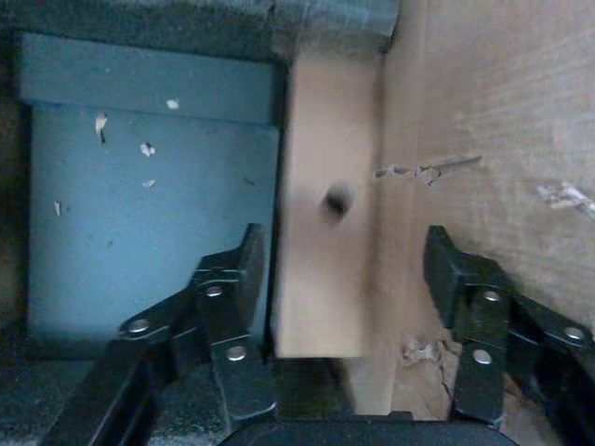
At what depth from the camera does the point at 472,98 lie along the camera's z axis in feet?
0.511

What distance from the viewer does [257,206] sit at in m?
0.298

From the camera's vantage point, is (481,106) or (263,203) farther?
(263,203)

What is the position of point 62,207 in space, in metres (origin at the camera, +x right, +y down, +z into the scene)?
(-0.159, -0.010, 0.286)

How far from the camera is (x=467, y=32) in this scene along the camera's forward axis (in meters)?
0.158

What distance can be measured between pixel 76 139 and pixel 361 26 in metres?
0.199

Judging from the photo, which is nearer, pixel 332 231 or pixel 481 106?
pixel 481 106

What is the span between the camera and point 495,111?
0.143 m

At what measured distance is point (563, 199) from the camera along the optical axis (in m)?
0.114

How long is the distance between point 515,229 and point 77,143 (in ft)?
0.888

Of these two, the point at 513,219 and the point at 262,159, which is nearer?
the point at 513,219

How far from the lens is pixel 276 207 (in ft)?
0.942

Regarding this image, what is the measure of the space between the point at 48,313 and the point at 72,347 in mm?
30

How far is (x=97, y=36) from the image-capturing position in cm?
24.9

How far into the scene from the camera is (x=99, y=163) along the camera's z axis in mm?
282

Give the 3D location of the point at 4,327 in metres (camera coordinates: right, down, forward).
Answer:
(-0.202, 0.072, 0.290)

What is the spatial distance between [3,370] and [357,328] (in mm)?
239

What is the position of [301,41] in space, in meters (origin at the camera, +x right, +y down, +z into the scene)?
(0.003, -0.103, 0.231)

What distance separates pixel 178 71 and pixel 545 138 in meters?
0.224

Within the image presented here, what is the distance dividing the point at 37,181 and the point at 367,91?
226 mm

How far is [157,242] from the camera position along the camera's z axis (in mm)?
295
